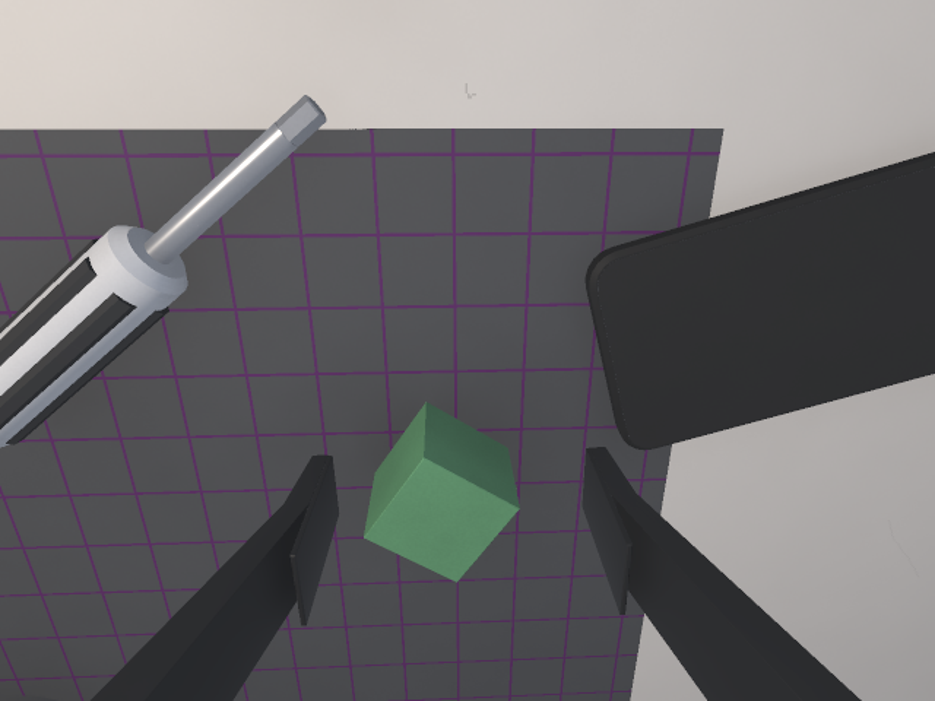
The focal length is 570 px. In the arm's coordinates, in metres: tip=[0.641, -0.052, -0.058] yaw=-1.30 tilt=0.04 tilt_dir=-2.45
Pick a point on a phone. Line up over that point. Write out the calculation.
Phone: pixel (770, 307)
Spot straight below the gripper: (457, 435)
Error right in the image ~ 0.092 m
Error up in the image ~ 0.045 m
Image right, in the arm's axes = (cos(yaw), sin(yaw)) = (cos(-1.30), sin(-1.30)) = (0.267, -0.964)
Image up, in the arm's axes = (-sin(yaw), cos(yaw)) = (0.964, 0.267)
Move = error right * image right + error up * image up = 0.092 * (0.267, -0.964) + 0.045 * (0.964, 0.267) = (0.068, -0.077) m
New position = tip + move = (0.641, -0.052) + (0.068, -0.077) = (0.709, -0.129) m
Distance to move = sqrt(0.068**2 + (-0.077)**2) = 0.103 m
Lined up already (within 0.02 m)? 0.103 >= 0.02, so no
